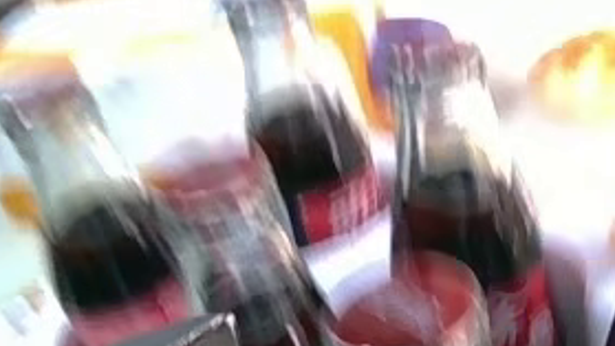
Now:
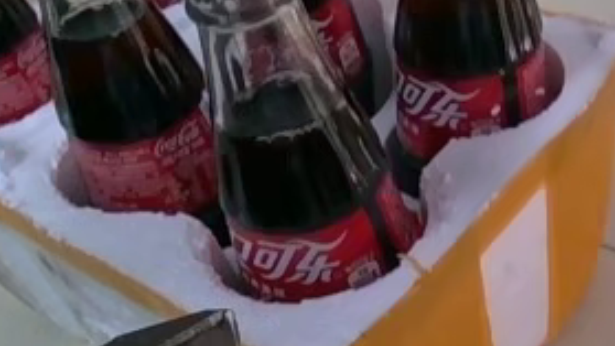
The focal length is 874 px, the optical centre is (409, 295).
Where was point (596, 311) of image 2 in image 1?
out of view
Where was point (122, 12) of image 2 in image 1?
[278, 306]
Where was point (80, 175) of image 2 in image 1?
out of view
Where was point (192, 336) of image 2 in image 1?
on the gripper
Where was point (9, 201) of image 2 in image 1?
out of view
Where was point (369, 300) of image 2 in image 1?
out of view
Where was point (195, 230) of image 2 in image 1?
out of view
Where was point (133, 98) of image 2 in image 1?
out of view
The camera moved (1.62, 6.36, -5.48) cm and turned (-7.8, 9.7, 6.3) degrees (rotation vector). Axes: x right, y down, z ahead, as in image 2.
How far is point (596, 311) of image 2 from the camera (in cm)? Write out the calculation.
In image 1: out of view, so can't triangulate
Estimated depth ≈ 34.8 cm
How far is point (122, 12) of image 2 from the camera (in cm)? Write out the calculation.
In image 1: (278, 306)
Lens distortion: small
Corrected for the turn = (278, 306) rotated by (7.8, -9.7, -6.3) degrees = (115, 208)
Parallax in y = 208 − 12 = 196 px
Pixels from centre = 208 − 295 = -87 px
Depth = (focal length × move down − pixels from centre × move ahead) / parallax = (874 × 6.36 − (-87) × (-5.48)) / 196 = (5558.64 − 476.76) / 196 = 5081.88 / 196 = 25.9 cm
